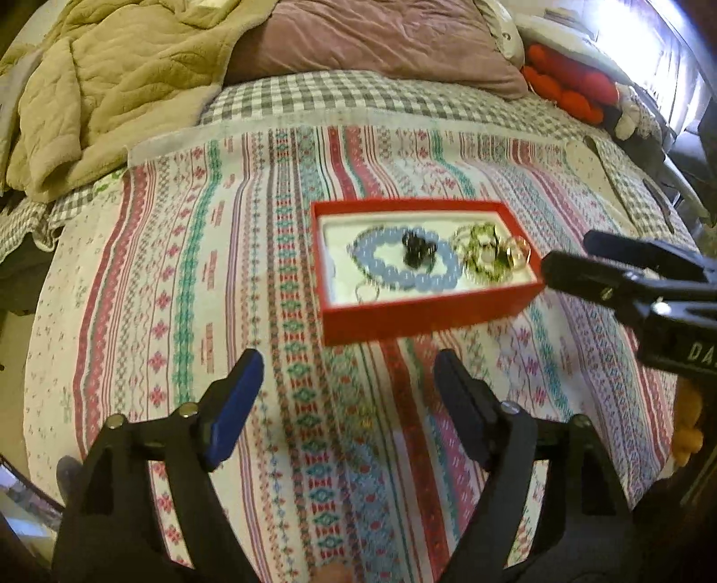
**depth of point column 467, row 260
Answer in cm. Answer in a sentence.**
The distance from the camera to point column 467, row 260 is 20.1 centimeters.

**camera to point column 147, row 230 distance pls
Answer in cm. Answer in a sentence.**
Point column 147, row 230 lies at roughly 26.3 centimeters from the camera.

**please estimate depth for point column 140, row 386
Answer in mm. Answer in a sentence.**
Point column 140, row 386 appears at a camera distance of 163 millimeters.

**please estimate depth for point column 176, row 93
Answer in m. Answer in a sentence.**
Relative to the camera, point column 176, row 93 sits at a depth of 0.354 meters.

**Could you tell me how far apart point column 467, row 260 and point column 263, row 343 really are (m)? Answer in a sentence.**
Going straight from point column 467, row 260 to point column 263, row 343 covers 0.166 meters.

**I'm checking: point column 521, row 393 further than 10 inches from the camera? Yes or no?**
No

